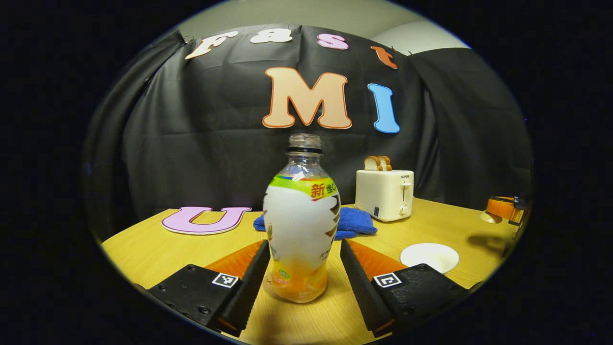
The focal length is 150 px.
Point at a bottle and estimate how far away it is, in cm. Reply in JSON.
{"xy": [300, 198], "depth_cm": 10.4}
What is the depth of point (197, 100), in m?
0.49
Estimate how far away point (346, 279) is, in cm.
18.4
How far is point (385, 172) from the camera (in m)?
0.43
